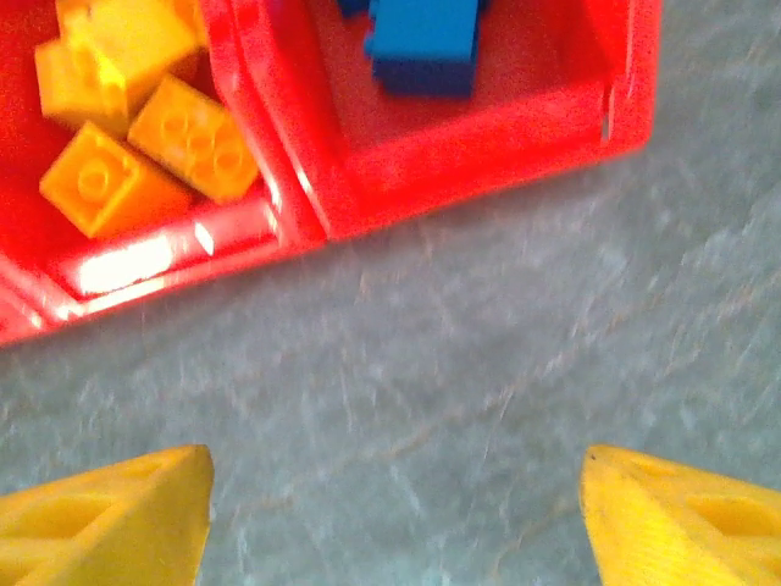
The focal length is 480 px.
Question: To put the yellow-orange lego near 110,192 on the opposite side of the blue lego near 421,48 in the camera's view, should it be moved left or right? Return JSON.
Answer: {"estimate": "right"}

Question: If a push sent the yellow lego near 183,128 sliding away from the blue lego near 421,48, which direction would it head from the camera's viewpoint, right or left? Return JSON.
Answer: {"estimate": "left"}

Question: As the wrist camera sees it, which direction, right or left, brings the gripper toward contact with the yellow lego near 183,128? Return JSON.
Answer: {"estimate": "left"}

